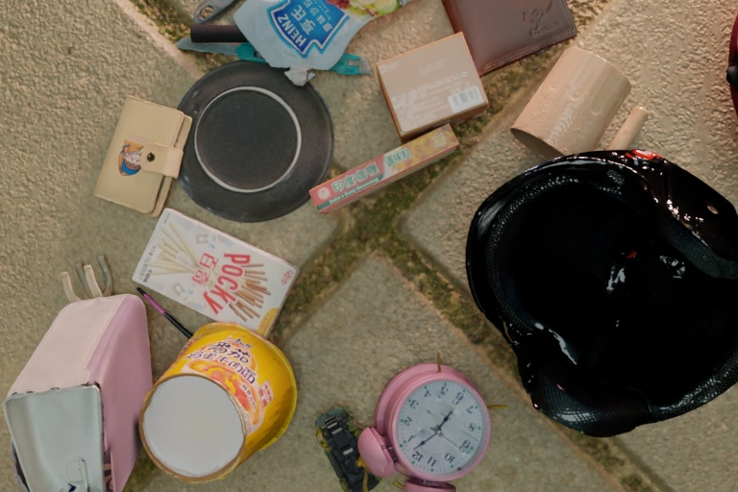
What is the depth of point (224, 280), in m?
0.92
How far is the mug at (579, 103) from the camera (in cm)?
90.9
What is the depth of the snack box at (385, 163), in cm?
90.6
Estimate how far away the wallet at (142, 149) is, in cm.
93.7
